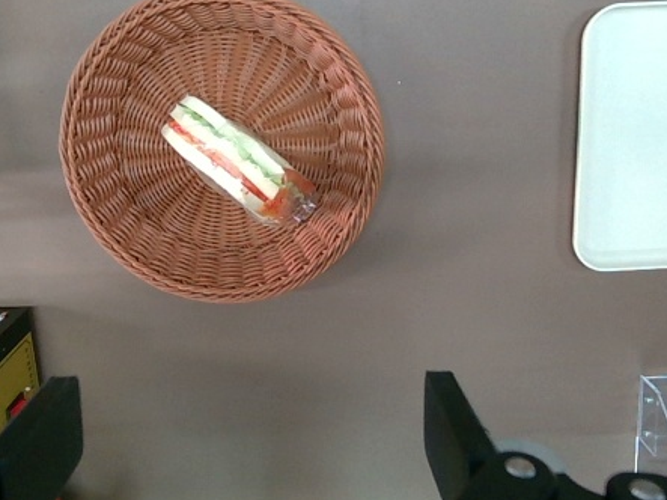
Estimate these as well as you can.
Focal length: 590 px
### Which side of the image, left or right, is farther from the sandwich? Return JSON.
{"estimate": "right"}

### To get the sandwich out of the picture by the longest sideways route, do I slide it right or left? Return JSON.
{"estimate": "right"}

